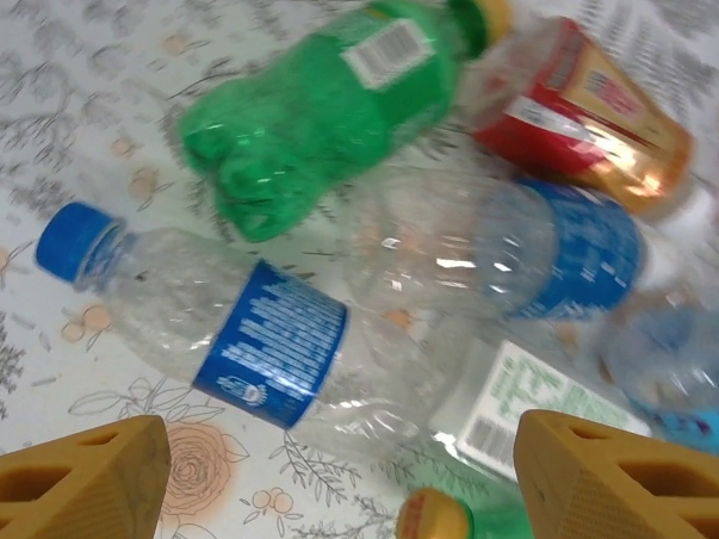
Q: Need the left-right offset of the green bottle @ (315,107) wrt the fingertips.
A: 1 centimetre left
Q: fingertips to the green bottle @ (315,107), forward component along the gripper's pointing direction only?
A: roughly 11 centimetres
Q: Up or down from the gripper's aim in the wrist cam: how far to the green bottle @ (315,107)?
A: 5 centimetres up
